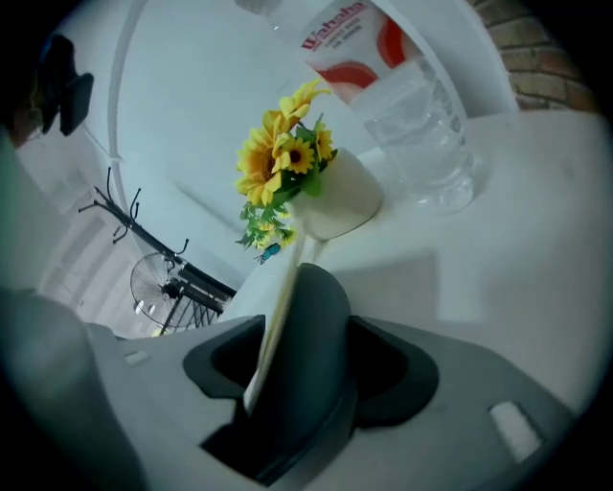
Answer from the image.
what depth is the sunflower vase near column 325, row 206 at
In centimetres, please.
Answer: Roughly 15.4 centimetres
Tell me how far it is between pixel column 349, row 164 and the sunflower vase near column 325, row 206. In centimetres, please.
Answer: Roughly 5.4 centimetres
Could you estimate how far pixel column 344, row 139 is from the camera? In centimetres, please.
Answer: Roughly 42.0 centimetres
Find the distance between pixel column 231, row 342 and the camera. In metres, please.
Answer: Roughly 0.066 metres
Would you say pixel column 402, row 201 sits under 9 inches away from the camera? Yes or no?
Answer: Yes
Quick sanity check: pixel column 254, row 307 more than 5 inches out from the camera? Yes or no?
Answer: Yes
